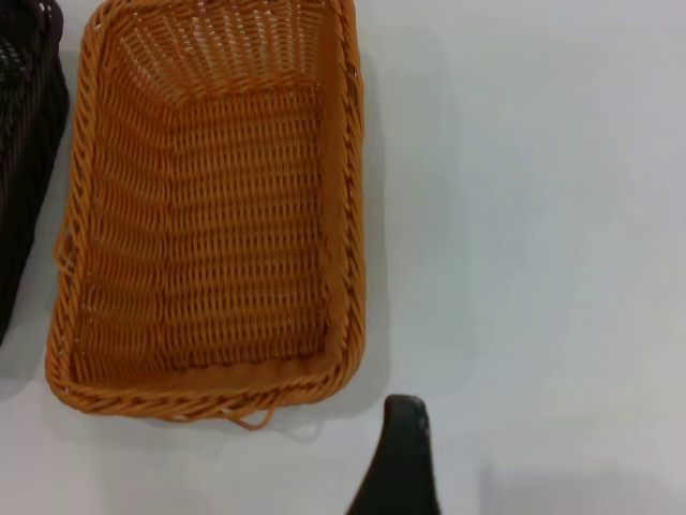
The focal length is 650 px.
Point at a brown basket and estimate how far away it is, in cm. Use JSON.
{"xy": [210, 247], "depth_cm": 49.0}
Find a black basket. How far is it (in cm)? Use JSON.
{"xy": [34, 97], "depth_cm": 46.8}
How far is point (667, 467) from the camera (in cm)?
40.4
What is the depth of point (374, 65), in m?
0.521
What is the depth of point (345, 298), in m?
0.374
